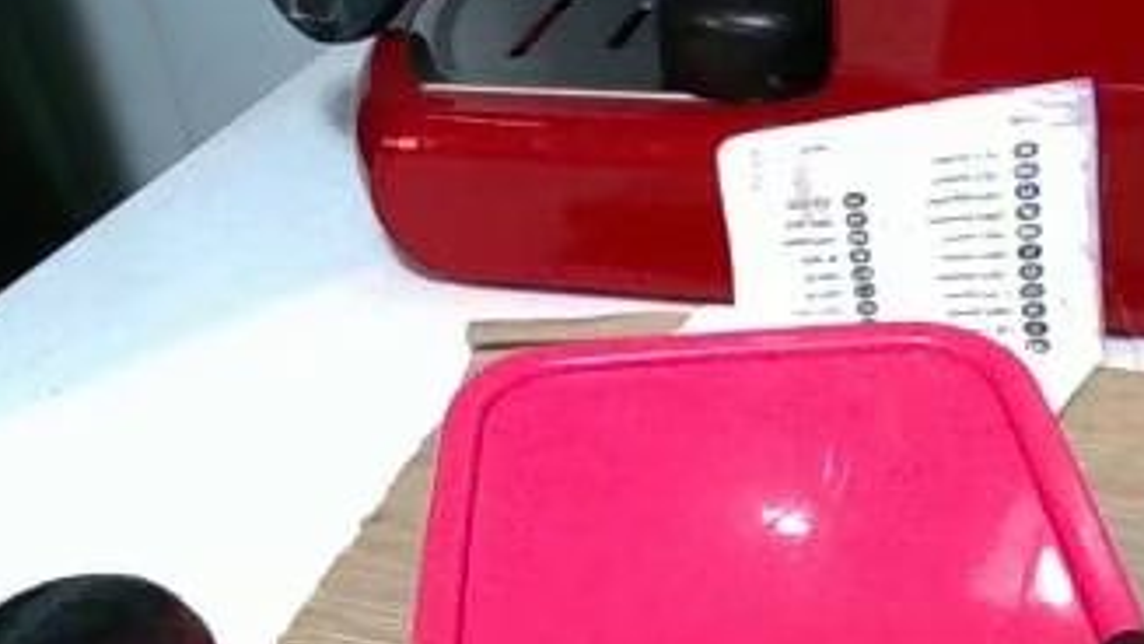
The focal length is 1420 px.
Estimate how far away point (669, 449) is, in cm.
14.6
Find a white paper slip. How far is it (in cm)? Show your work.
Position in the image: (932, 211)
Opposite edges: (732, 245), (1096, 245)
Size in pixels = 1096 - 732 = 364 px
Real size ~ 6.9 cm
Depth = focal length * real size / size in pixels = 1420 * 6.9 / 364 = 26.9 cm
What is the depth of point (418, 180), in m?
0.318
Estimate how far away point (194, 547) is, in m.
0.261
